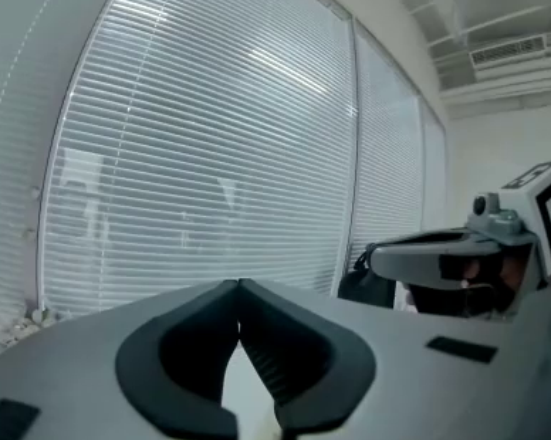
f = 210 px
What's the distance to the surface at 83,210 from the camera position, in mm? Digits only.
375
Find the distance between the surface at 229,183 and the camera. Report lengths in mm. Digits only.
602
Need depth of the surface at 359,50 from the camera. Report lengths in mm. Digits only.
973
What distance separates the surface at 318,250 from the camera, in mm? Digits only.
889
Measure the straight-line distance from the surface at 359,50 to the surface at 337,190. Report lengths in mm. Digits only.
861
